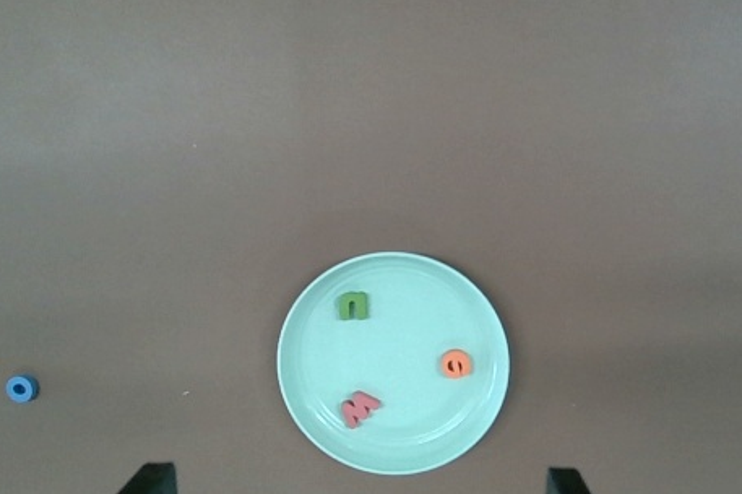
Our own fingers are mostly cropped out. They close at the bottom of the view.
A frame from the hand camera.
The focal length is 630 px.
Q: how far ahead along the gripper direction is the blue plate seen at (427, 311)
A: roughly 382 millimetres
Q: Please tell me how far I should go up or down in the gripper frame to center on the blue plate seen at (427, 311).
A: down by 35 millimetres
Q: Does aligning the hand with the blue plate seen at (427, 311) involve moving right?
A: yes
